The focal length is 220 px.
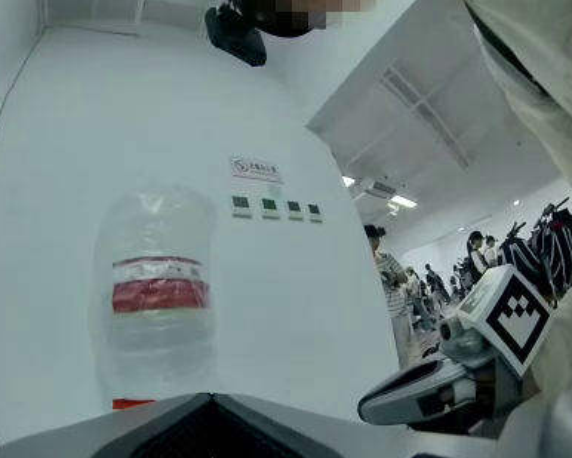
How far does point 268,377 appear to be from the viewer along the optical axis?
632 millimetres

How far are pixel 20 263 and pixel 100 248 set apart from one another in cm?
32.2

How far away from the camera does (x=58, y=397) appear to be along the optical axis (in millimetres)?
242

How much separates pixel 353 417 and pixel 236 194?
3.540 ft

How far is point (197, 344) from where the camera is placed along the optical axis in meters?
0.347

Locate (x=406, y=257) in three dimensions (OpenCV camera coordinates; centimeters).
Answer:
(433.3, 83.6, 794.8)

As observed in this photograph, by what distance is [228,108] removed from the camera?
120.2cm

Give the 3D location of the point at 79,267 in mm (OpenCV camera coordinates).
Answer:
(-550, 76, 430)

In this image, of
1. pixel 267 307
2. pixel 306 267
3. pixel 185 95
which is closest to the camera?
pixel 267 307

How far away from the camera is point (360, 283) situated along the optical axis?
1.159m

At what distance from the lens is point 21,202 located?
38.6 centimetres

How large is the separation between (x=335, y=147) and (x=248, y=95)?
314.3cm

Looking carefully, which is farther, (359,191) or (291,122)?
(359,191)

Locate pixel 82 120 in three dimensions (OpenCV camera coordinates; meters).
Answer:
(-0.750, -0.494, 0.642)

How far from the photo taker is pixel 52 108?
1.910 feet

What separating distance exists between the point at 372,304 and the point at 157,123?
134.9 centimetres

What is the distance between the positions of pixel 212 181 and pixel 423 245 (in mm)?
8256

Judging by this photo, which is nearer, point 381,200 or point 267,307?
point 267,307

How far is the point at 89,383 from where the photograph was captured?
311 mm

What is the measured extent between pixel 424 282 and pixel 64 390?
8.400 metres

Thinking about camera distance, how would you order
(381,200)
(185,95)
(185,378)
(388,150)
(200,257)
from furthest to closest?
(381,200), (388,150), (185,95), (200,257), (185,378)

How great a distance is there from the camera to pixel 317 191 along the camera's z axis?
4.204 ft

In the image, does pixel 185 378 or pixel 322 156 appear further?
pixel 322 156
